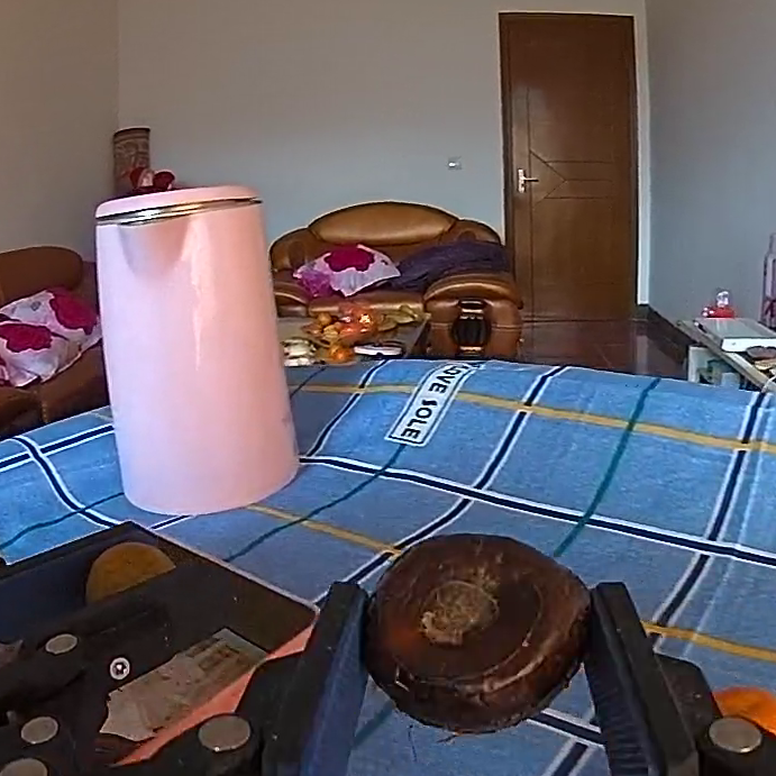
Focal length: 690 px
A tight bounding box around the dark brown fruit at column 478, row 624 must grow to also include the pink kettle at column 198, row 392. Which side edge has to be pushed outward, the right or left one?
left
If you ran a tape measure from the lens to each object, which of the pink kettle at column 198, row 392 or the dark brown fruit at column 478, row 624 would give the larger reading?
the pink kettle
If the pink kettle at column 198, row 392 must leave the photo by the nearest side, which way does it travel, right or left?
left
